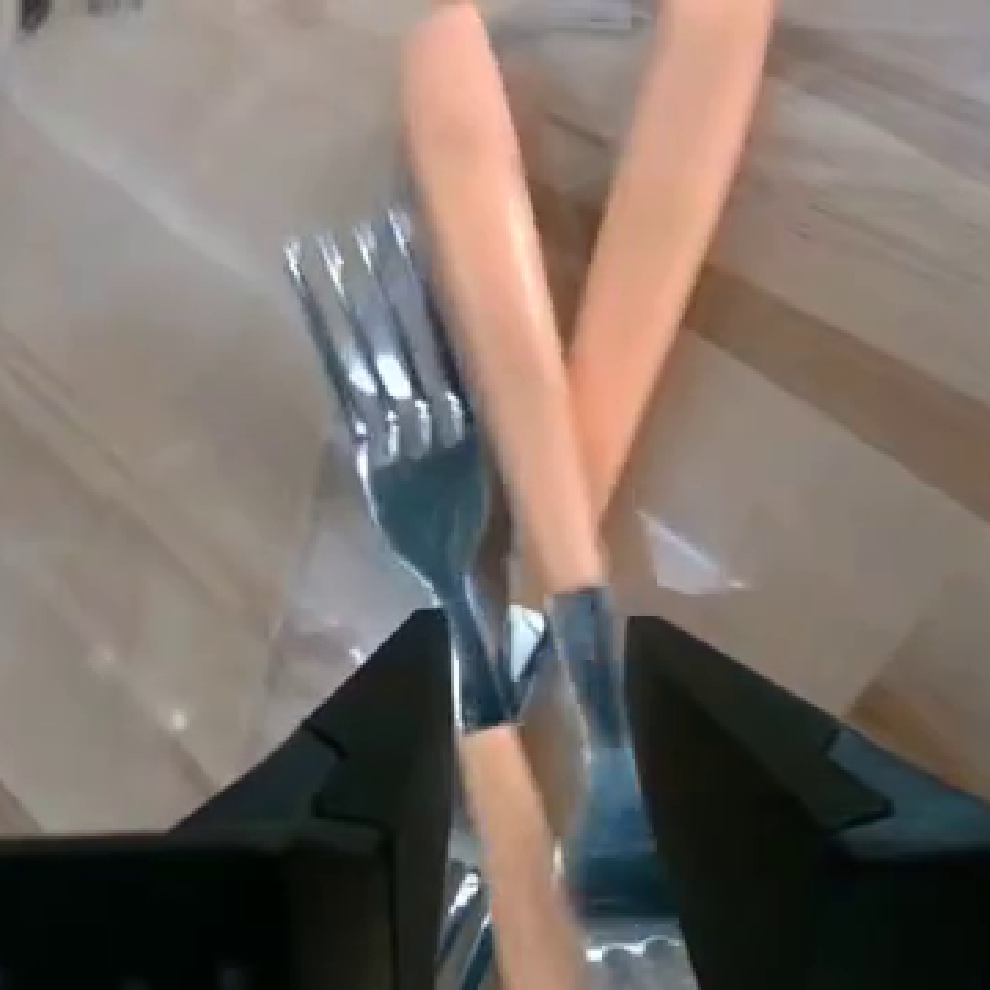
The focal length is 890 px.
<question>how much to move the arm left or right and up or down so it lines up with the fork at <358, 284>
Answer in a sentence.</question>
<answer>Shift it 3.3 cm to the left and 3.4 cm up.</answer>
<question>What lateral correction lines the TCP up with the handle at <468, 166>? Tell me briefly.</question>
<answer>Estimate: 1.2 cm to the left.</answer>
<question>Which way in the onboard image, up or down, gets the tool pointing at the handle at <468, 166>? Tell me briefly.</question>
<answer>Up, in its own frame.</answer>
